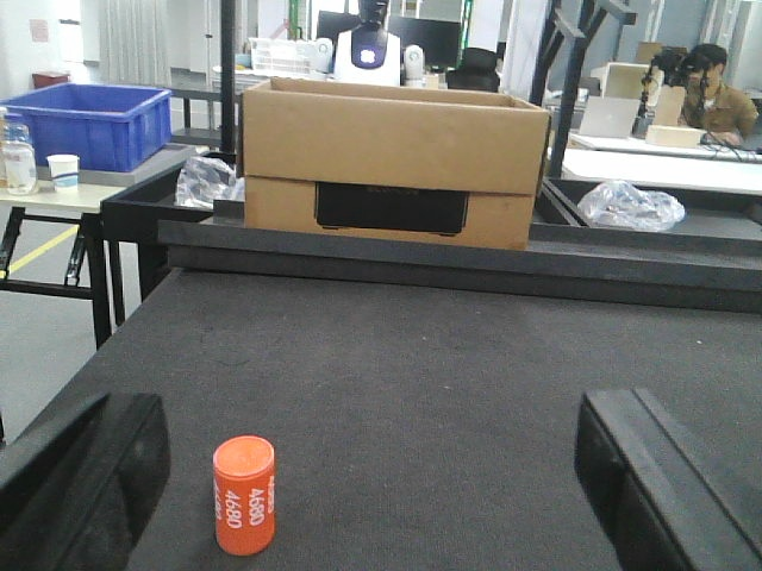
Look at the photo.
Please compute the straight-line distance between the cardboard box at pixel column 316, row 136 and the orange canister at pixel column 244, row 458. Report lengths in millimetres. 549 millimetres
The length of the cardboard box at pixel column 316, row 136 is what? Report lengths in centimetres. 45 centimetres
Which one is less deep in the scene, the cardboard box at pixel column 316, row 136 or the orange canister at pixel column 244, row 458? the orange canister
